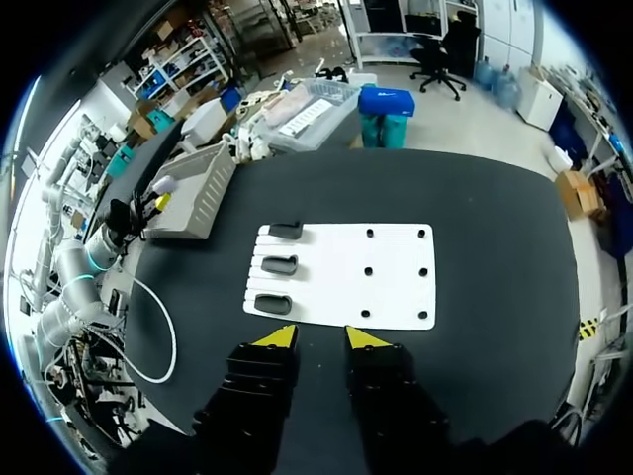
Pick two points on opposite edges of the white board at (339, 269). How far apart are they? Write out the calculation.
Actual size ≈ 15.8 cm
Opposite edges: (339, 224), (339, 326)
Size in pixels = 326 - 224 = 102 px
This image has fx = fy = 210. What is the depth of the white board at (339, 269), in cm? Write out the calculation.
Depth = focal length · actual size / size in pixels = 210 · 15.8 / 102 = 32.5 cm
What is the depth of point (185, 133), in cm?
118.4
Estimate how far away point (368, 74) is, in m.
1.167
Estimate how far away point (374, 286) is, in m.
0.285
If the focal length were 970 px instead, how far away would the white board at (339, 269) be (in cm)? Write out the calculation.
Depth = focal length · actual size / size in pixels = 970 · 15.8 / 102 = 150.3 cm
